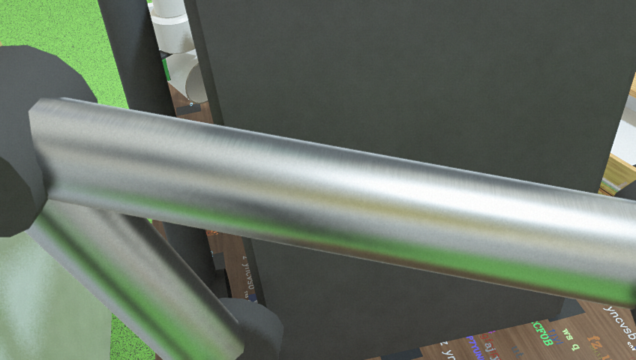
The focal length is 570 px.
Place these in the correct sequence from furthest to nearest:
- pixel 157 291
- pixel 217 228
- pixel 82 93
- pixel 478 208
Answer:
pixel 157 291 → pixel 82 93 → pixel 217 228 → pixel 478 208

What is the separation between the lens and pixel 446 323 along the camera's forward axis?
26.14 inches

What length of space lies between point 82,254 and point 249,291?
413 mm

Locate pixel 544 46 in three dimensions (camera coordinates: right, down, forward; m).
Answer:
(0.177, -0.104, 0.447)

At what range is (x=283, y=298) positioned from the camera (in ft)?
1.898

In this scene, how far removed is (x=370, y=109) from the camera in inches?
17.84

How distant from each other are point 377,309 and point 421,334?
0.083 m

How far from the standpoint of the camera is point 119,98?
2.645 m

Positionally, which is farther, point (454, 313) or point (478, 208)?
point (454, 313)

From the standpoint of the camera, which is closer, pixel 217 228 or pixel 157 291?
pixel 217 228

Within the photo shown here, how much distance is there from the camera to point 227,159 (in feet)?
1.061

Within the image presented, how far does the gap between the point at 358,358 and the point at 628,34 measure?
44.1 cm

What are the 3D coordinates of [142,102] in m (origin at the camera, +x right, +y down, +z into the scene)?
(-0.159, -0.070, 0.517)

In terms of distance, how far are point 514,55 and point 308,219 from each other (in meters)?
0.236

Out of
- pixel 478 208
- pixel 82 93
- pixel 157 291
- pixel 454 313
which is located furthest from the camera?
pixel 454 313

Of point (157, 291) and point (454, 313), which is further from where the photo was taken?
point (454, 313)

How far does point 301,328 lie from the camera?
61.7 centimetres

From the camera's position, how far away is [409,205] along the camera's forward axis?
316 mm

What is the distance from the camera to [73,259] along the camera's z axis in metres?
0.378

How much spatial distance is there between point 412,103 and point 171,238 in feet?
0.934

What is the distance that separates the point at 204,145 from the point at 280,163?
45 millimetres

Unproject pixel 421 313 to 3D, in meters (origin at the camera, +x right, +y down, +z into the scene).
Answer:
(0.117, 0.151, 0.642)

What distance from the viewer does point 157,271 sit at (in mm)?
410
